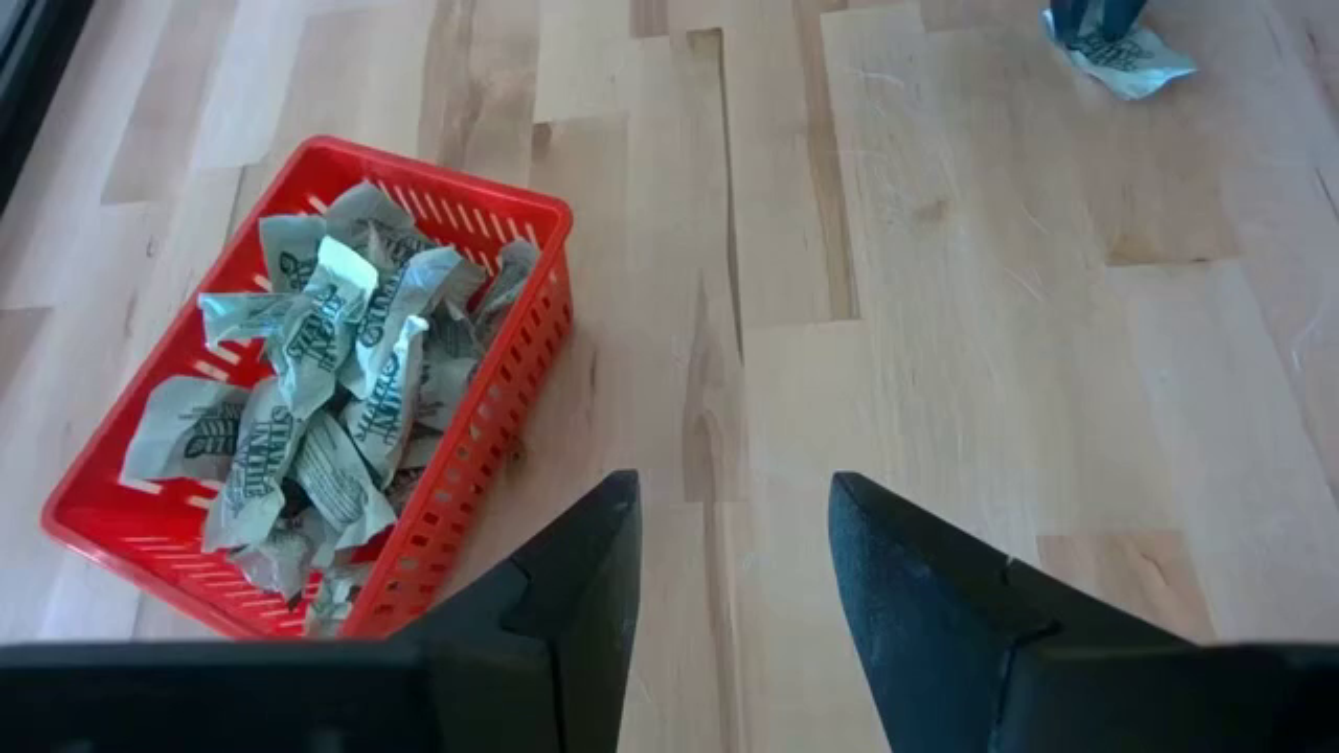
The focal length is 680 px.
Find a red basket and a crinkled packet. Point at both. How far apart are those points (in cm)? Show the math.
Red basket: at (128, 521), depth ≈ 21.1 cm
Crinkled packet: at (183, 446), depth ≈ 20.9 cm
Offset across the image ≈ 3.0 cm
Depth offset = 21.1 − 20.9 = 0.2 cm
Straight-line distance = √(offset across the image² + depth offset²) = √(3.0² + 0.2²) = 3.0 cm
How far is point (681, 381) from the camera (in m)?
0.25
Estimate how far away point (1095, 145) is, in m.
0.26
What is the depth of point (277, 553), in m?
0.20
